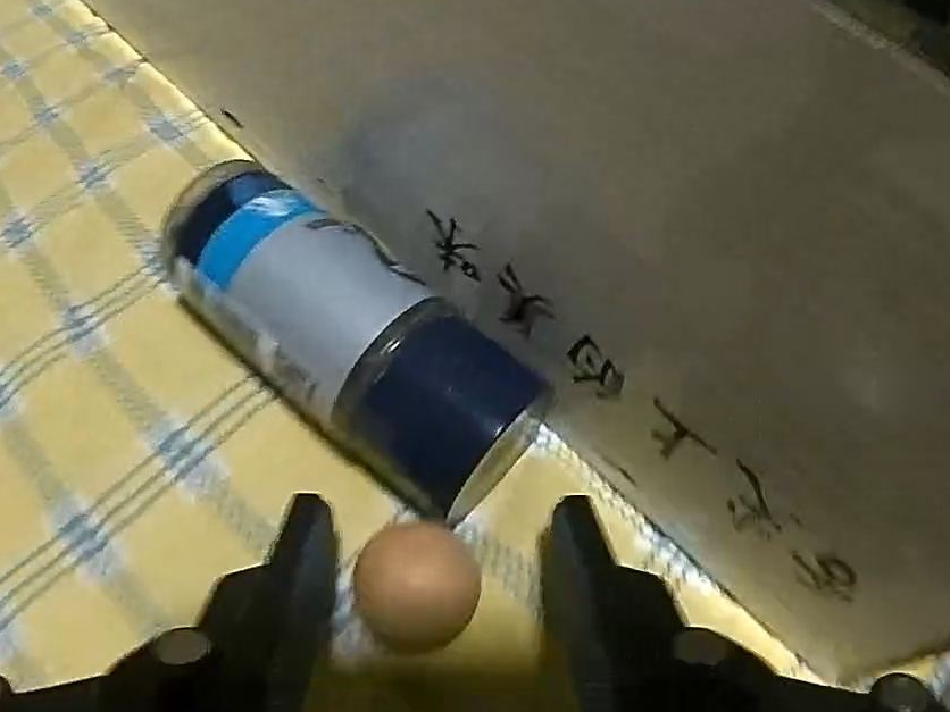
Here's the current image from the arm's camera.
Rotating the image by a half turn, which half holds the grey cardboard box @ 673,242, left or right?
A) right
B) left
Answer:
B) left
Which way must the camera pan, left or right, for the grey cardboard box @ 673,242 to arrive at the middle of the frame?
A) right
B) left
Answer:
A) right
